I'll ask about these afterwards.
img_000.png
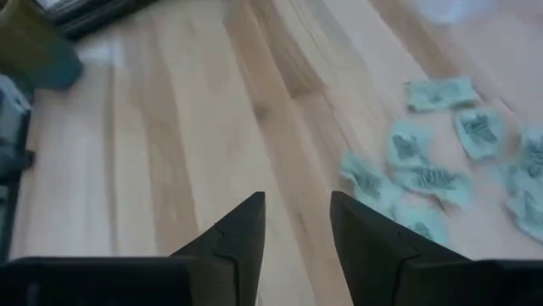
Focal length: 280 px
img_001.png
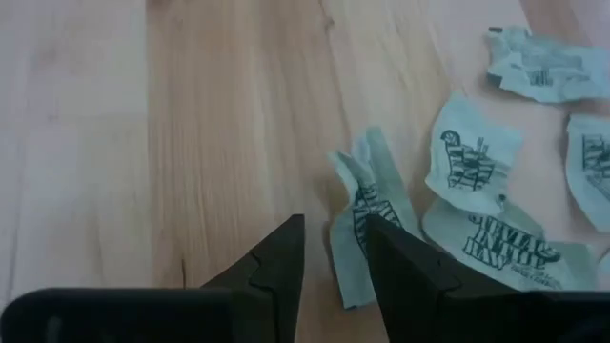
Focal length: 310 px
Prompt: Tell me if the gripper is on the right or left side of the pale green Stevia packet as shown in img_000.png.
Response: Left

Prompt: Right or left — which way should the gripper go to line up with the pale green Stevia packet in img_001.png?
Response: Right

